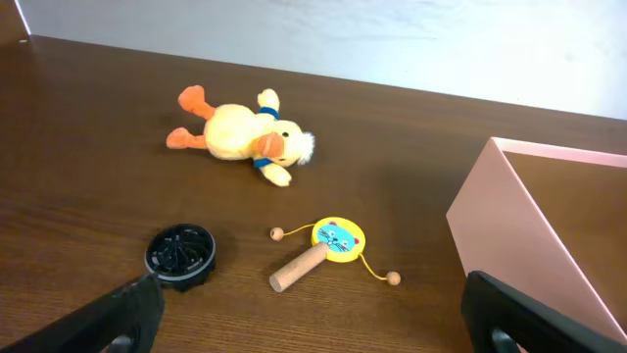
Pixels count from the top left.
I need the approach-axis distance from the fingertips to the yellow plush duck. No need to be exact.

about 251 millimeters

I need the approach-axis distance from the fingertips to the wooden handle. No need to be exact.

about 129 millimeters

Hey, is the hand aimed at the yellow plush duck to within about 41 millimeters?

no

